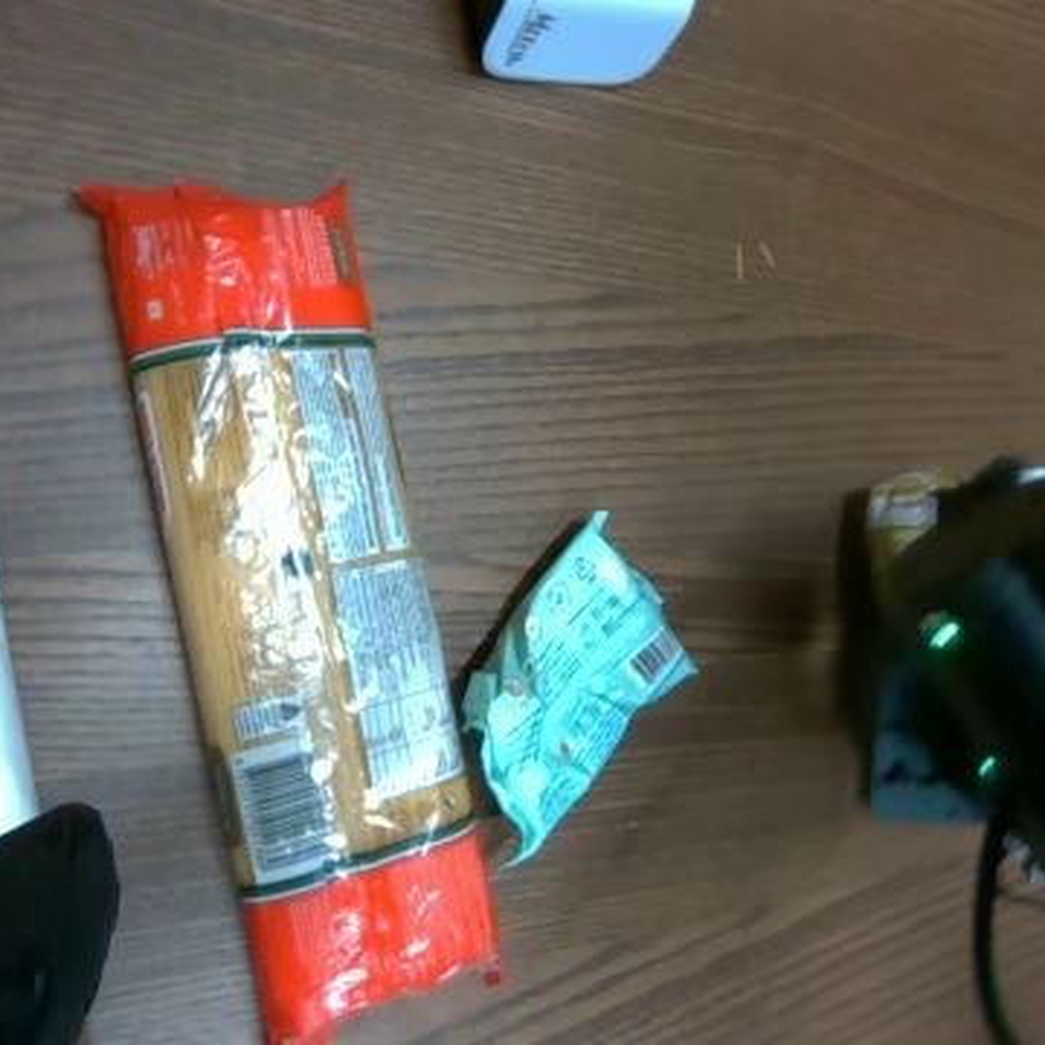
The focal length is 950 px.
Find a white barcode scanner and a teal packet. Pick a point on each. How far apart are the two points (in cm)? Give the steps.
White barcode scanner: at (555, 42), depth ~ 39.9 cm
Teal packet: at (587, 657), depth ~ 37.5 cm
Gap across the image ~ 25.8 cm
Depth gap = 39.9 - 37.5 = 2.4 cm
Distance = sqrt(gap across the image**2 + depth gap**2) = sqrt(25.8**2 + 2.4**2) = 25.9 cm
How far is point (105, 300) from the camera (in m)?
0.328
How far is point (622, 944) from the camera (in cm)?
39.7
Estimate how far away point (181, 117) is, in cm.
34.8
